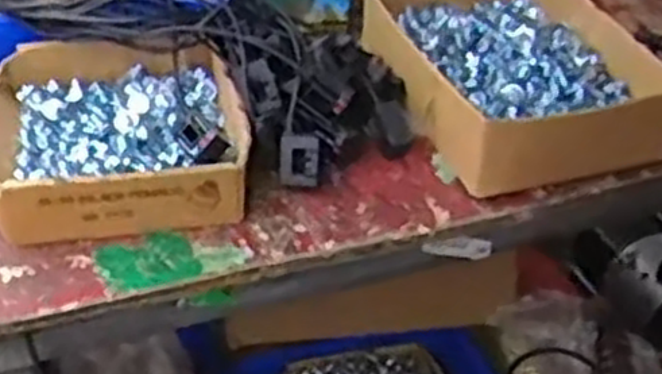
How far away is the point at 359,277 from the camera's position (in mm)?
744

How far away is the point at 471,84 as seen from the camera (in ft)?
2.63

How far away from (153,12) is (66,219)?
0.19 metres

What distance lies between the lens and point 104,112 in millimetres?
808

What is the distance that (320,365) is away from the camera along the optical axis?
1.14 meters

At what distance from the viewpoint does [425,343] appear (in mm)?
1178

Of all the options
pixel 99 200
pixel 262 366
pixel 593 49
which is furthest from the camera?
pixel 262 366

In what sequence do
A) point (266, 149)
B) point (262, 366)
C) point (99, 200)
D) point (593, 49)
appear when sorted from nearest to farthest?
point (99, 200), point (266, 149), point (593, 49), point (262, 366)

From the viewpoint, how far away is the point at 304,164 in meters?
0.74

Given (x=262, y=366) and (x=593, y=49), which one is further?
(x=262, y=366)

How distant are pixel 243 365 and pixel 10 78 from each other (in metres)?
0.45

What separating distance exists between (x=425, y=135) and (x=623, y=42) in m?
0.18

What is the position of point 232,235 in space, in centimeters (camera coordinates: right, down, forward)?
(-7.3, 3.6, 70.5)

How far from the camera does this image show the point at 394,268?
76.4 centimetres

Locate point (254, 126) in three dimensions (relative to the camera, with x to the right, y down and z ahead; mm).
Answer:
(-60, -47, 745)

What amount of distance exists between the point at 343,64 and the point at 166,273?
8.99 inches

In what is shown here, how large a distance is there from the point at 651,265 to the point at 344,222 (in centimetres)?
73.2

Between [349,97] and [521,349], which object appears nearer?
[349,97]

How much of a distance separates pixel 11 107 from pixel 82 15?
103 mm

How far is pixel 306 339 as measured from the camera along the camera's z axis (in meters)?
1.16

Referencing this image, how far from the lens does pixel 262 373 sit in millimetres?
1129

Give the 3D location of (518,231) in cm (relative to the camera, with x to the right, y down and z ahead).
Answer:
(14.6, 3.5, 76.1)

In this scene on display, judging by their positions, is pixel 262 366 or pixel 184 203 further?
pixel 262 366
